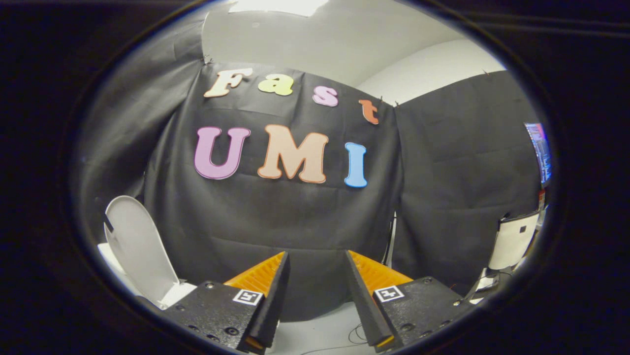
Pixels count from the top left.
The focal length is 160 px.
How far off is the black cloth wall at (275, 217) from the spot at pixel (198, 123)? Use a full sentence.
In the real scene, the spot at pixel (198, 123) and the black cloth wall at (275, 217) are separated by 82.6 cm, point to point.
How far into the scene is the spot at pixel (318, 122), counting from the camera? Use a full sentence.
The depth at the spot at pixel (318, 122) is 97.4 cm.
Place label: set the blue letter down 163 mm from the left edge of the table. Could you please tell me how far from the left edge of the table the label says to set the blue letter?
The label says to set it down 163 mm from the left edge of the table.
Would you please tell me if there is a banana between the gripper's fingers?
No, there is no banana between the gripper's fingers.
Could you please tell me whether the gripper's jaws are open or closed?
The gripper's jaws are open.
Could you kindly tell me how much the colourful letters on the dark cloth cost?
Sorry, the photo can't show their price.
